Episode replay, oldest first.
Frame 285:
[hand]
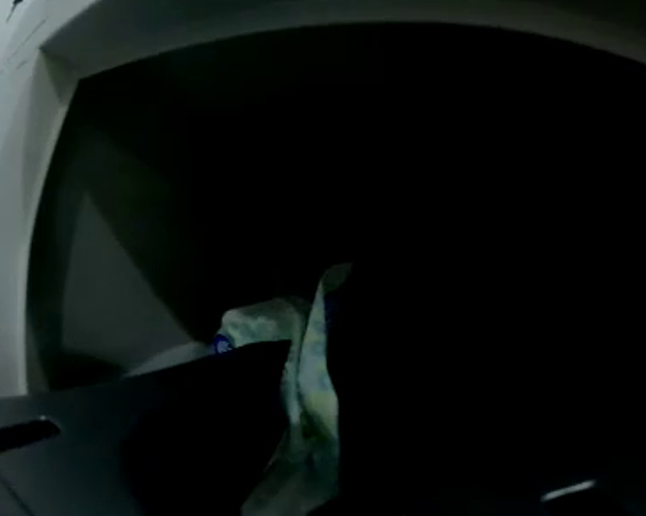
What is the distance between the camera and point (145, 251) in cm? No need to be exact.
Roughly 17 cm.
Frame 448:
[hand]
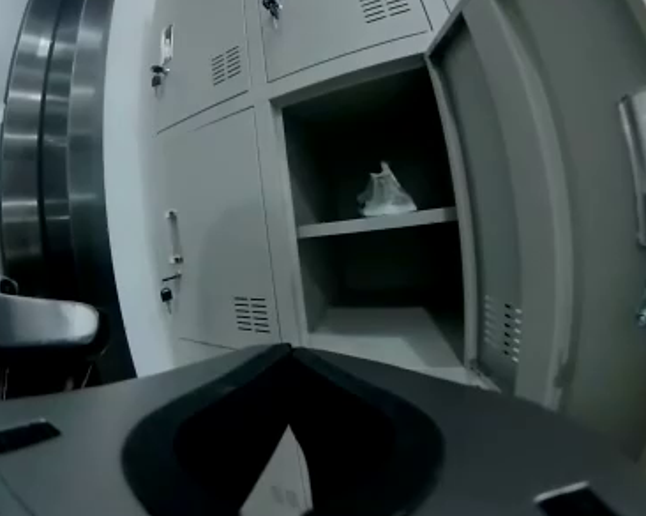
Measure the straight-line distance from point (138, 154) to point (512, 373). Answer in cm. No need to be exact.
Roughly 77 cm.
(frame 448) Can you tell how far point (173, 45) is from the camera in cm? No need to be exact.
Roughly 42 cm.
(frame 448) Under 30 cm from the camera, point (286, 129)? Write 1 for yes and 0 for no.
0
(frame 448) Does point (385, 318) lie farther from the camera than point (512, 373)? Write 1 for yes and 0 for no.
1
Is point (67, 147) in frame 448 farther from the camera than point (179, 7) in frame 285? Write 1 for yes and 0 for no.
1
